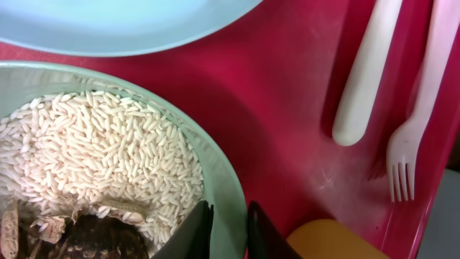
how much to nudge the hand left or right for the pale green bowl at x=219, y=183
0.004 m to the left
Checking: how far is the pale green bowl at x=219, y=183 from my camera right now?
About 0.099 m
